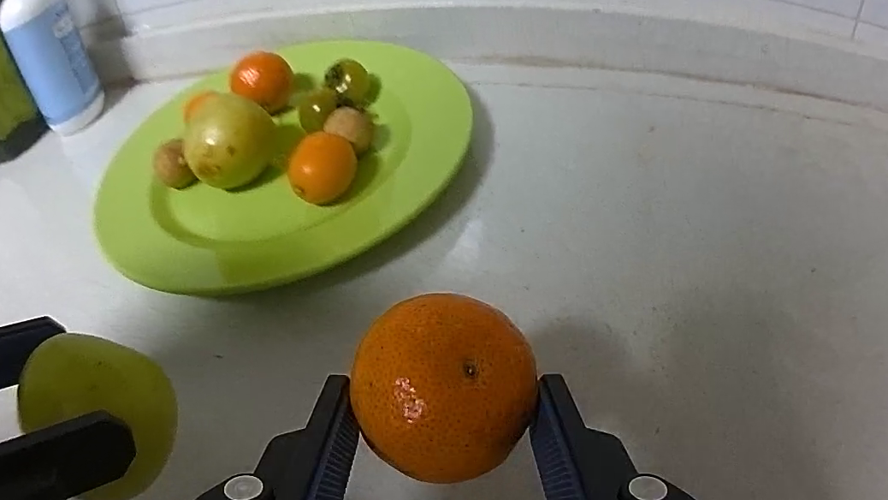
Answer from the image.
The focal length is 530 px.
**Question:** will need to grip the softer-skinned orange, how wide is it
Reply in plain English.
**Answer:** Just about 40 mm.

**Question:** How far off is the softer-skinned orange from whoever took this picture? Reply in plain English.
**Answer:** I'd estimate 99 mm.

